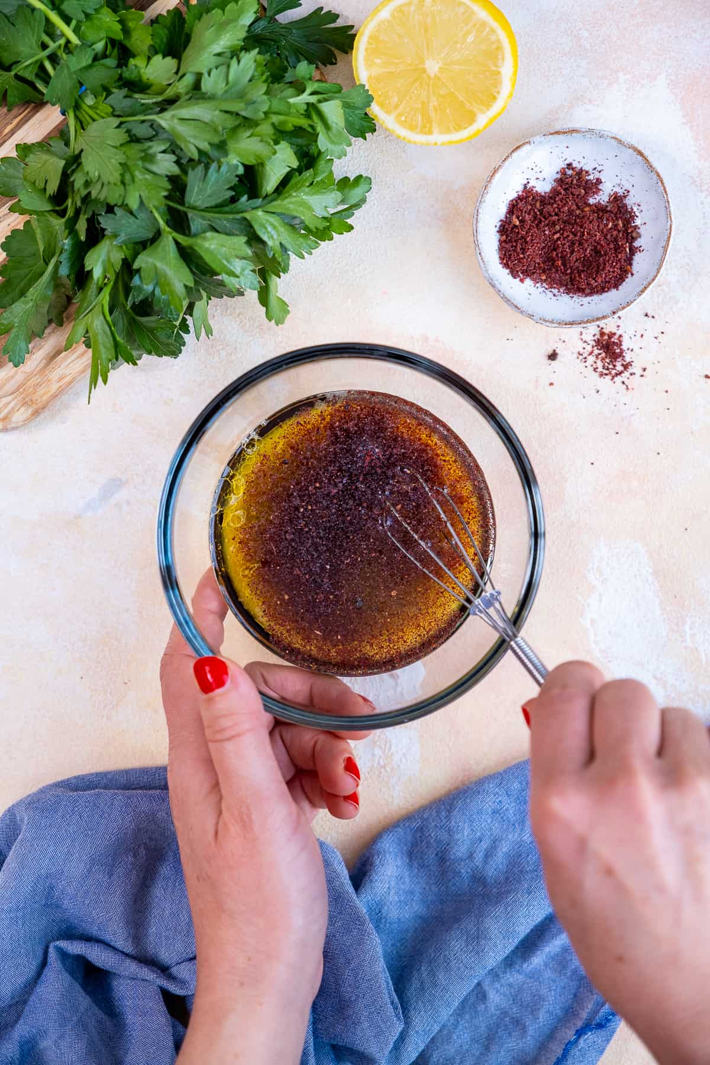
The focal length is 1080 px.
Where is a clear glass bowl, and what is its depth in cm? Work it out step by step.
Pixel: (371, 376)
Endpoints: (190, 427), (528, 609)
Apparent size = sqrt((528 - 190)^2 + (609 - 427)^2) = 384 px
Physical size ≈ 14.7 cm
Depth = focal length * physical size / apparent size = 1080 * 14.7 / 384 = 41.3 cm
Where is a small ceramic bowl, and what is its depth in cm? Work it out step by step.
Pixel: (542, 176)
Endpoints: (510, 306), (629, 144)
Apparent size = sqrt((629 - 510)^2 + (306 - 144)^2) = 201 px
Physical size ≈ 8.2 cm
Depth = focal length * physical size / apparent size = 1080 * 8.2 / 201 = 44.1 cm
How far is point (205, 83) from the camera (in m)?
0.360
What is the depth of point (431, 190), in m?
0.454
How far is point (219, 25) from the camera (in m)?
0.362
